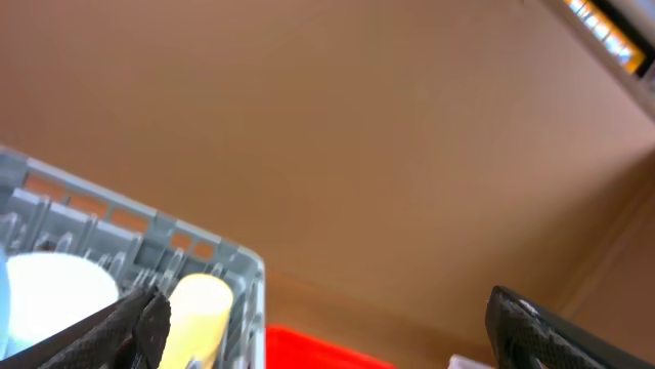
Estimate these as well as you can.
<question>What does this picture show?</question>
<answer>It shows a blurry view between two dark gripper fingers of a grey rack holding white and yellow items, with something red nearby and a brown surface behind.</answer>
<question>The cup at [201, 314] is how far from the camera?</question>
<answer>310 mm</answer>
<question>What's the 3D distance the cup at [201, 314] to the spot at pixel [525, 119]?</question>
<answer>735 mm</answer>
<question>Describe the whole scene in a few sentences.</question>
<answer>A grey slatted rack or basket stands at the left, holding a rounded white item, a yellow item and part of something light blue. Something bright red sits low in the middle, and a plain tan-brown surface fills most of the background. Two dark gripper fingers reach in from the bottom corners, and the image is somewhat blurry.</answer>
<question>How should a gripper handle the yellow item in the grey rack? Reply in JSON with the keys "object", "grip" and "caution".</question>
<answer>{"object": "yellow item in the grey rack", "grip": "close the fingers gently on opposite sides and lift it straight up", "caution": "avoid hitting the rack's slats or the white item beside it"}</answer>
